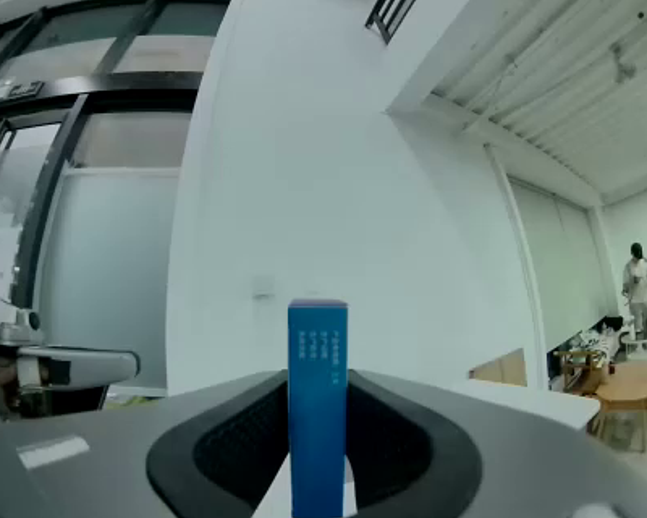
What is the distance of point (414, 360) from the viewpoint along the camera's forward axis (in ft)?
3.661

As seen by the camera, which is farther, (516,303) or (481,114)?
(481,114)

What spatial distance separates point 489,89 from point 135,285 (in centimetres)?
278.5

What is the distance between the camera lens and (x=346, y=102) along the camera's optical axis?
56.15 inches

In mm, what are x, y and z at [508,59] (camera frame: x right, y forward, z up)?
(1368, 1226, 1454)

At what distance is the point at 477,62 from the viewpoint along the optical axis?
4.295ft

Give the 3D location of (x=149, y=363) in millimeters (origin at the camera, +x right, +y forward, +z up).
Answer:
(-850, 999, -518)

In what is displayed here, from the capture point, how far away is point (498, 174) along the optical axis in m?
1.850

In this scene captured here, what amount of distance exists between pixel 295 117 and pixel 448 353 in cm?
155.2

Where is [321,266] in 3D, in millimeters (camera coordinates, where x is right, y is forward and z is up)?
(-10, 1078, -32)

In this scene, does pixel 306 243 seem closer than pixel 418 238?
Yes

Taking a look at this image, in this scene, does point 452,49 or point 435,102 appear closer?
point 452,49

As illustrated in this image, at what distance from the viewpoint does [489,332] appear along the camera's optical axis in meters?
1.342

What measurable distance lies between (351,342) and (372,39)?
260.3 cm

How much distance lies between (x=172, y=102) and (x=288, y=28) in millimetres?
1085

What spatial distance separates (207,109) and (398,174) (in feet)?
3.731

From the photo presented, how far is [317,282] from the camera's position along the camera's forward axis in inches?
41.55

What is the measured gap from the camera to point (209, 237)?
3.102 ft

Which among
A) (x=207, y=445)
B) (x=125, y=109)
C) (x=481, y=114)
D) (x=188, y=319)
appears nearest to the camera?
(x=207, y=445)

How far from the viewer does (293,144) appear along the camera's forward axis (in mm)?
1200

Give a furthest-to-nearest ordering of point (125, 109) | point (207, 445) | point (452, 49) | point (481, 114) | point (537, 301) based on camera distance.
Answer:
point (481, 114) → point (537, 301) → point (125, 109) → point (452, 49) → point (207, 445)

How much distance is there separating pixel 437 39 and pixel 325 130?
0.815 meters

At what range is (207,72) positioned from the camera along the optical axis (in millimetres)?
1147
